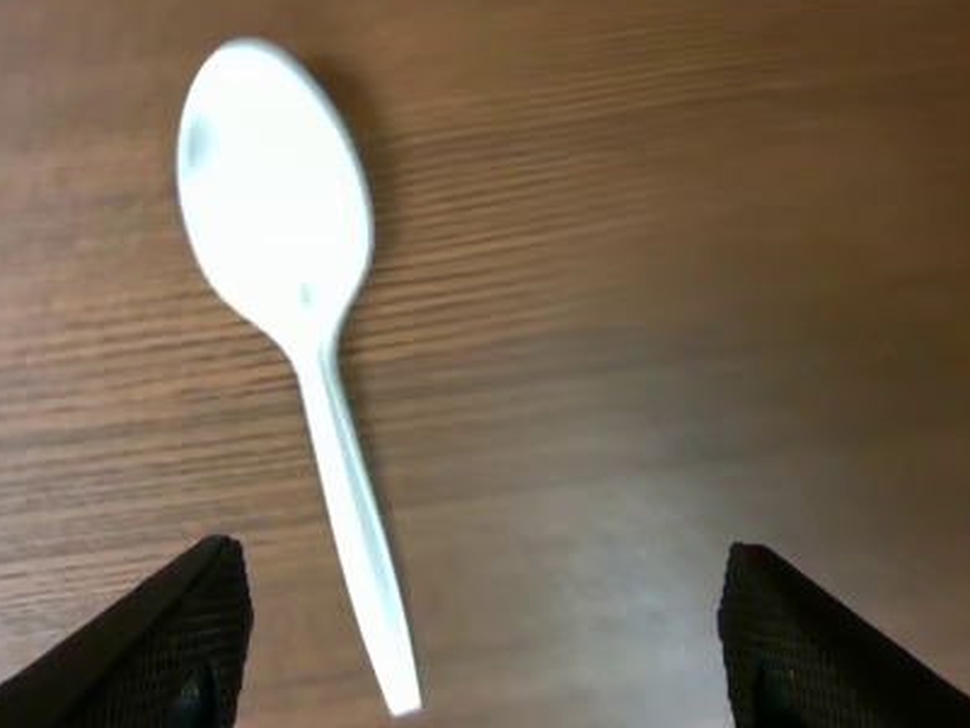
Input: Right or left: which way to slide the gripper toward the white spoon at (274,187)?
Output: The answer is left.
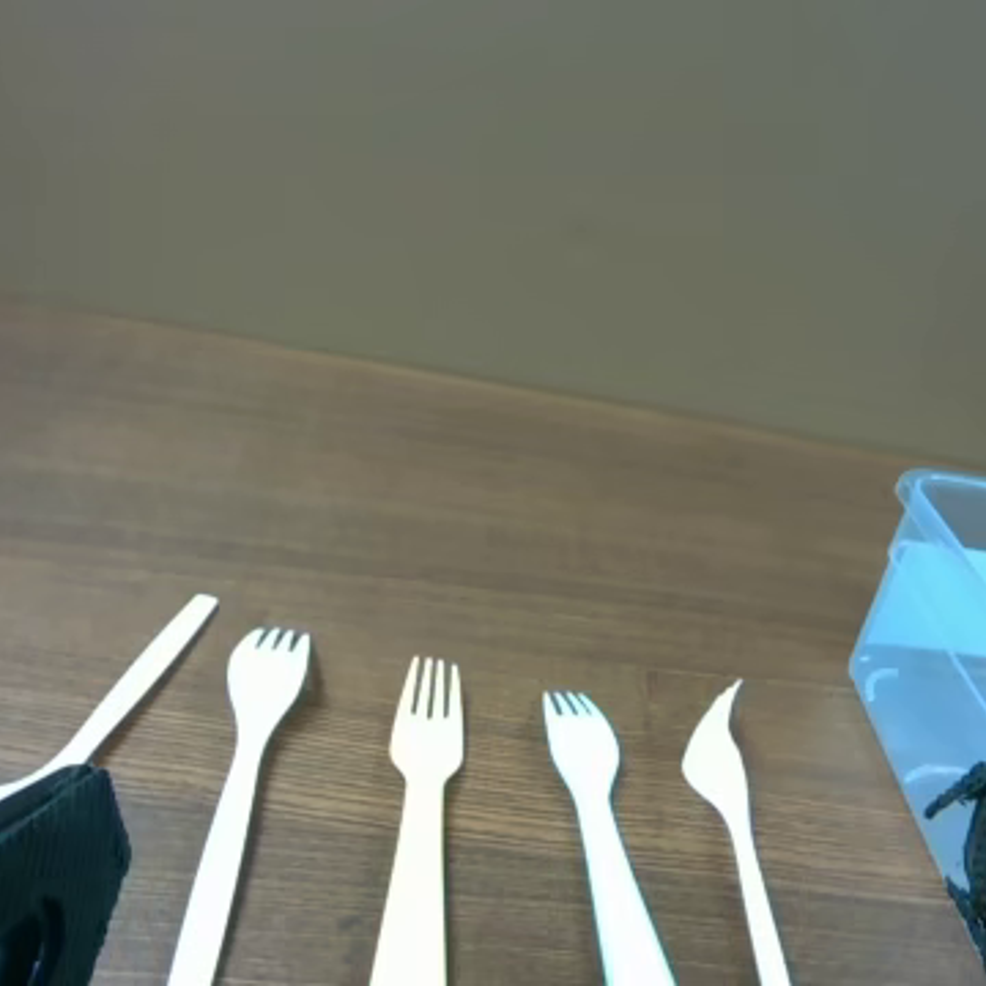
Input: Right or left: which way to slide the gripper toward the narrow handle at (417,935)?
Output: The answer is left.
